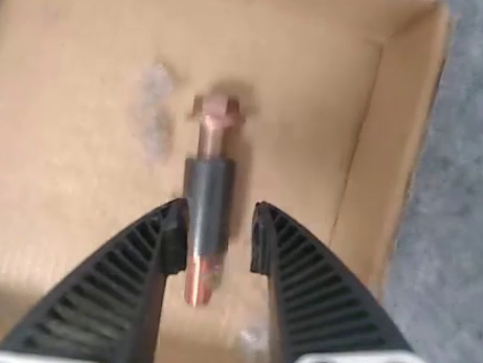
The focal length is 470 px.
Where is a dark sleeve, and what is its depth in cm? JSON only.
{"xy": [208, 191], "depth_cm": 16.7}
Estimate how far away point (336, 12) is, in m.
0.17
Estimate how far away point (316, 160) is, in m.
0.18
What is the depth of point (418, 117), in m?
0.14
